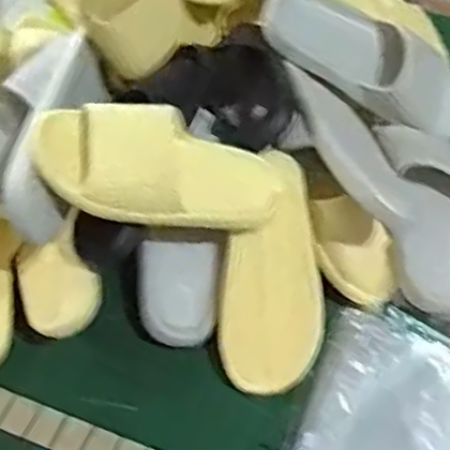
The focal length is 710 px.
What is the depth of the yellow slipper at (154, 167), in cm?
68.6
